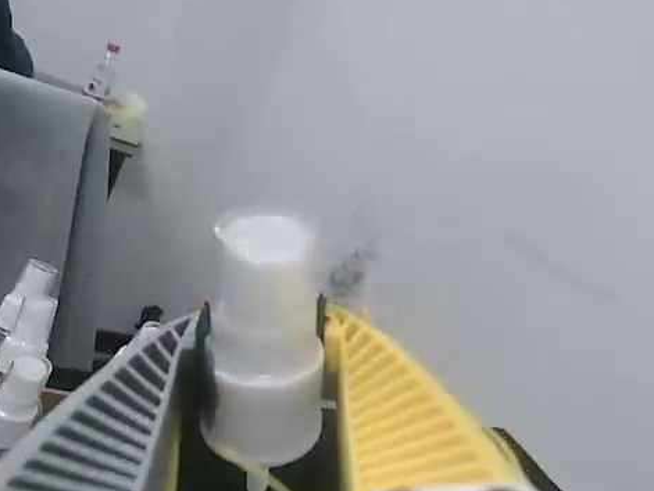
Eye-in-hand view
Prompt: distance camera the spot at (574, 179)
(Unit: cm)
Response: Its depth is about 95.8 centimeters.

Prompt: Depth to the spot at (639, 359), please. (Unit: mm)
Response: Around 843 millimeters.

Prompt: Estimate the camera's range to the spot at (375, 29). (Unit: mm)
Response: Maybe 1405 millimeters.

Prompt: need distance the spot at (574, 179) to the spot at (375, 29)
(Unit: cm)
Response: Best guess: 64.4 centimeters.

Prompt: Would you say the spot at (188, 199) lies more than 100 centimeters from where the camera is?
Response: Yes.

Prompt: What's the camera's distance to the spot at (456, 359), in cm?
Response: It's roughly 104.1 centimeters from the lens.

